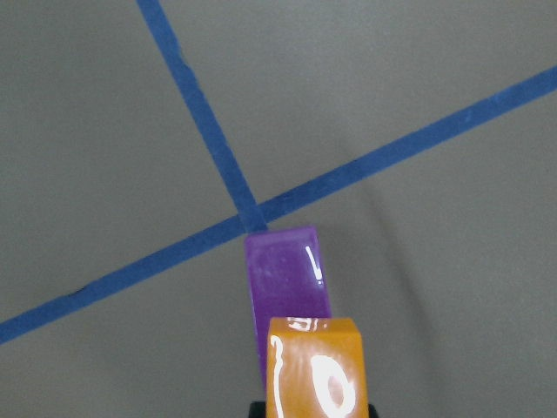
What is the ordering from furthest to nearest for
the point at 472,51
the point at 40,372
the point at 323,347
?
the point at 40,372 → the point at 472,51 → the point at 323,347

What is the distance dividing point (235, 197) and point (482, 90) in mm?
123

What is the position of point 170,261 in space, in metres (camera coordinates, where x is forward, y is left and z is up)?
(0.196, 0.053, -0.026)

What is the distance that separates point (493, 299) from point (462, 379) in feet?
0.130

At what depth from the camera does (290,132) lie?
0.189 metres

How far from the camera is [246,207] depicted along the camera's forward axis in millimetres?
192

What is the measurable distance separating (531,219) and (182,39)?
0.182m

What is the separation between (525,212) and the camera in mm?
181

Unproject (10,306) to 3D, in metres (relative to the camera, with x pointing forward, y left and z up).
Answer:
(0.203, 0.136, -0.050)

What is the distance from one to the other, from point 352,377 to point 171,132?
13.5cm

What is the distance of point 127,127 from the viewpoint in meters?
0.196

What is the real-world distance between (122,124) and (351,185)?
4.50 inches

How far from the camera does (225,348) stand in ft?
0.637

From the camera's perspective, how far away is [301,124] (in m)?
0.189

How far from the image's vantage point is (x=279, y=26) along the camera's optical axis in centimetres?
18.9

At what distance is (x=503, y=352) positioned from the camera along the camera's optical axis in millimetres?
184

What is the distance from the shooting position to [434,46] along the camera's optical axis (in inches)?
7.22

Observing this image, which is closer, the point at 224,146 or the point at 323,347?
the point at 323,347

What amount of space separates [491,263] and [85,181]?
0.644 ft

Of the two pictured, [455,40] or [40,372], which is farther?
[40,372]

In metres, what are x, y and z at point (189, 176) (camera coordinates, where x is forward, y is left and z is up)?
(0.194, 0.044, 0.015)

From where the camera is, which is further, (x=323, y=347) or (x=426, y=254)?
(x=426, y=254)

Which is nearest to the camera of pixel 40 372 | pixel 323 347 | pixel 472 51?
pixel 323 347
